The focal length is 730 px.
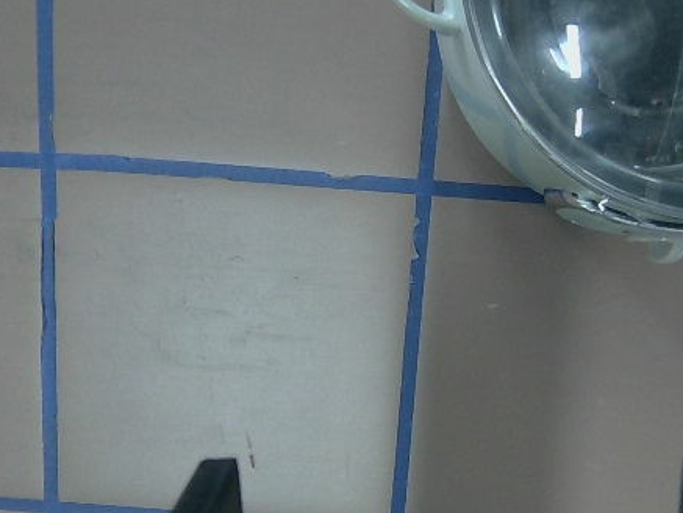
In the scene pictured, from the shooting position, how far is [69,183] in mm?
482

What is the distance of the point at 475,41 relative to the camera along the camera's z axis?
323 millimetres

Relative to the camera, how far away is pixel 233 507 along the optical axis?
138 mm

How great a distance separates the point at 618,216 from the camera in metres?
0.34

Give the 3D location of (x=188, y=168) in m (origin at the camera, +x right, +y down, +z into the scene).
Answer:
(-0.096, -0.055, 0.474)

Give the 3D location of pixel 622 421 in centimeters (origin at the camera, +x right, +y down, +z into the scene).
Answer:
(18.8, 11.0, 46.9)

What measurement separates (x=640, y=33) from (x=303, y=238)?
0.762 feet

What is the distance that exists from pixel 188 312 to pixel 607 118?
28.5 centimetres

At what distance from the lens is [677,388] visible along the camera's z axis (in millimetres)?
463

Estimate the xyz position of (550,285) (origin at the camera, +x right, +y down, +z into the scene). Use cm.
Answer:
(13.5, 1.8, 46.3)

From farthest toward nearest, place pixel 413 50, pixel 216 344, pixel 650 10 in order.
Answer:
pixel 216 344
pixel 413 50
pixel 650 10

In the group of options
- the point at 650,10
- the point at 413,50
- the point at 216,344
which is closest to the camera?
the point at 650,10

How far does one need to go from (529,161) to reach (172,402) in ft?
0.94

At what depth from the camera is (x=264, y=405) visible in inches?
19.28

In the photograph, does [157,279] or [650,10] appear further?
[157,279]

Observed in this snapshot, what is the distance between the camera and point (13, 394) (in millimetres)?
504

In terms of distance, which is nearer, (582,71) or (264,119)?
(582,71)

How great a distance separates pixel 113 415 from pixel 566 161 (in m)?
0.34

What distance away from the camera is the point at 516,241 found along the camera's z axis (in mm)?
461

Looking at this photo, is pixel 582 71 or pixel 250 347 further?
pixel 250 347

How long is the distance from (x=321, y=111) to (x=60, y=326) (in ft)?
0.72

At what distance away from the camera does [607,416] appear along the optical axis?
1.542 ft

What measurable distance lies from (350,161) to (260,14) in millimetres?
103
